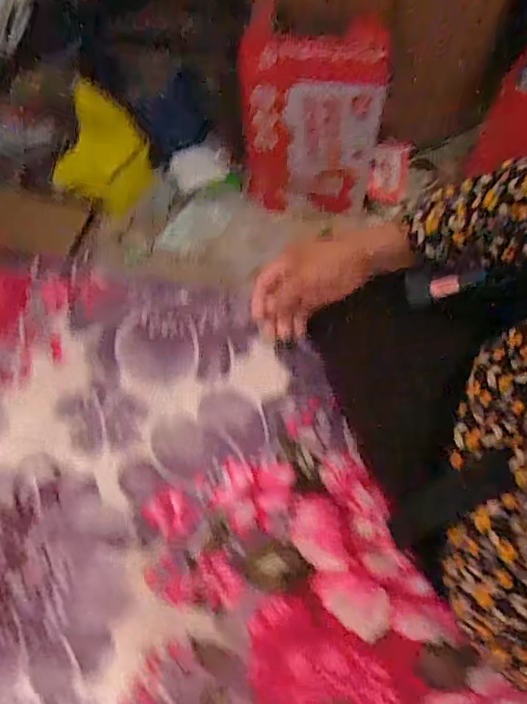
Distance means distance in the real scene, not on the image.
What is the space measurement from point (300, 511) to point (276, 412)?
10.1 centimetres

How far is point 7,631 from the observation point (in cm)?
48.1

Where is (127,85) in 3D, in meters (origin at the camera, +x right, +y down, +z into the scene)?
(-0.245, -0.476, 0.989)

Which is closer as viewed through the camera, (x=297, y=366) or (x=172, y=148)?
(x=297, y=366)

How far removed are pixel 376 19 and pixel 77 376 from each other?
70.6 cm

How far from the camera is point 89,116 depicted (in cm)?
107.3

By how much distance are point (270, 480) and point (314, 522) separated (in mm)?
58

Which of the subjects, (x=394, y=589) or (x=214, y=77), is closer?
(x=394, y=589)

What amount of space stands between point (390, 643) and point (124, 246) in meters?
0.972

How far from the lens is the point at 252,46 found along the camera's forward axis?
0.909 m

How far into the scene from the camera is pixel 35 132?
1110mm

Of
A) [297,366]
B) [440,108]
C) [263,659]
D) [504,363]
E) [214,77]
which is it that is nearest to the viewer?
[504,363]

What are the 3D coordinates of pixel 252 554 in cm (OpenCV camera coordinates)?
(-1.1, 19.5, 51.8)

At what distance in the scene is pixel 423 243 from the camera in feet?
1.525

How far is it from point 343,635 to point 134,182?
1.047 m

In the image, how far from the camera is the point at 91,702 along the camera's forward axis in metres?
0.460

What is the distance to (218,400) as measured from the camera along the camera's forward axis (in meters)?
0.571

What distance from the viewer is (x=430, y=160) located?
3.672 ft

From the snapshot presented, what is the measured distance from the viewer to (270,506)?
0.531 metres

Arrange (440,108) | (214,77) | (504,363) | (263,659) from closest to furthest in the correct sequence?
(504,363)
(263,659)
(214,77)
(440,108)

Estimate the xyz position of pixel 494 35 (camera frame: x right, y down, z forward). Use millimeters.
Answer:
(387, -529, 932)

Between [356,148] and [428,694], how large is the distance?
0.888m

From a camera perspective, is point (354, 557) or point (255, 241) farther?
point (255, 241)
